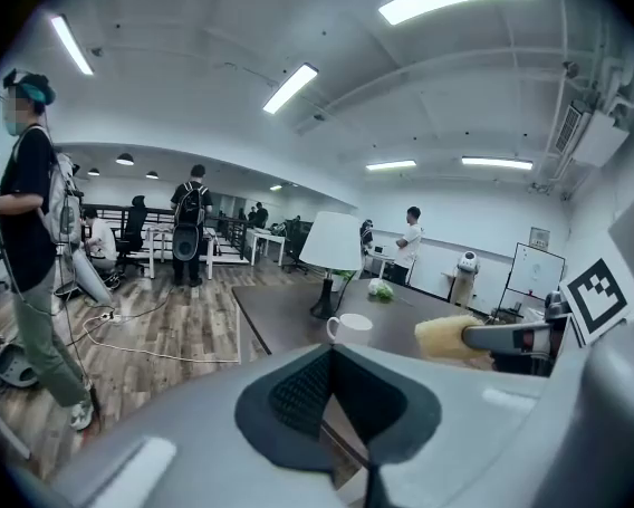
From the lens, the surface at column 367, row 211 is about 518.4 cm away.
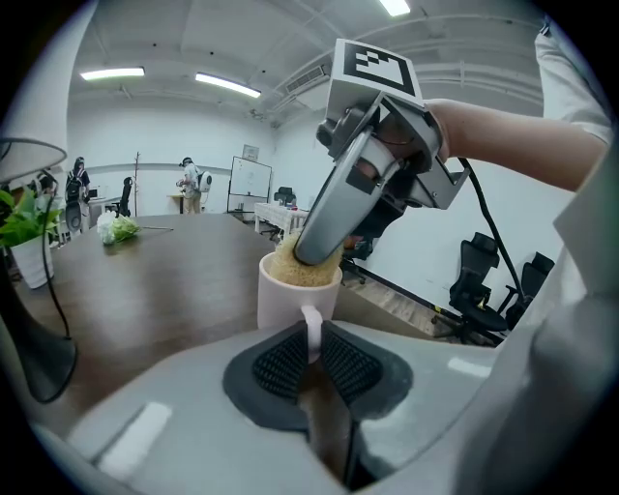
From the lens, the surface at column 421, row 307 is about 157.6 cm away.
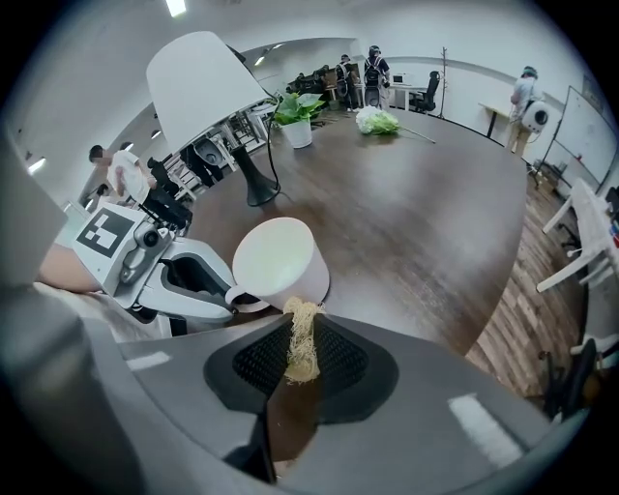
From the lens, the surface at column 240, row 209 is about 36.2 cm away.
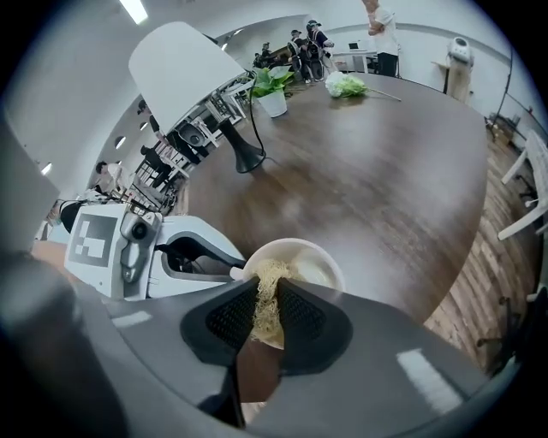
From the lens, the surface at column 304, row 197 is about 22.6 cm away.
